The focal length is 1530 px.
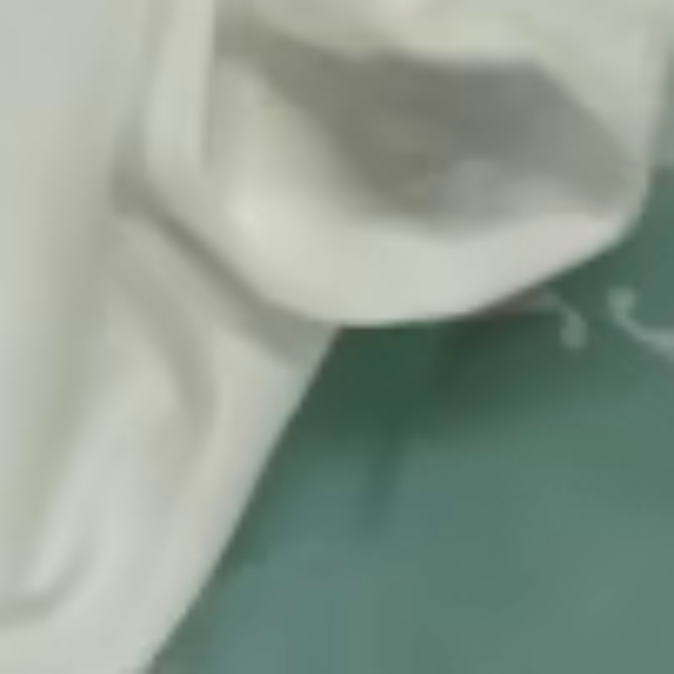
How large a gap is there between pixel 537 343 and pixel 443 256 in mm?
16

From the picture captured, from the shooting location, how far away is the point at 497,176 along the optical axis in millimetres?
192

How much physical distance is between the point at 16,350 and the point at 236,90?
55 millimetres

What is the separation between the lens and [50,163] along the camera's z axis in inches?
8.64

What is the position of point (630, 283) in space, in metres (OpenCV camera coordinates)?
(0.034, -0.006, 0.188)

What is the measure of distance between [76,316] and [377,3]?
6.7 cm

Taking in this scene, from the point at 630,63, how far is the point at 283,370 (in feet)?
0.197

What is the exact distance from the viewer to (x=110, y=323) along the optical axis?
0.225m

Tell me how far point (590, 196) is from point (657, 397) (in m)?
0.025

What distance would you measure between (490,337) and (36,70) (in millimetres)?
74

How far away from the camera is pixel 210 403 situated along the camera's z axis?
0.219 metres

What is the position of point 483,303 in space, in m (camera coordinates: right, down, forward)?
(0.018, -0.004, 0.192)

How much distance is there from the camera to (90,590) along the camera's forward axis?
23.3 cm

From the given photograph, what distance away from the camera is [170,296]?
219 mm

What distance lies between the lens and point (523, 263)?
19.1 cm

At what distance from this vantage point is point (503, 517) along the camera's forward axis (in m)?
0.203

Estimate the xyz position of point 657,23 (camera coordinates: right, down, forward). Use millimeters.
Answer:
(34, -33, 178)

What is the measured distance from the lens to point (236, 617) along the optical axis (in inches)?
8.99
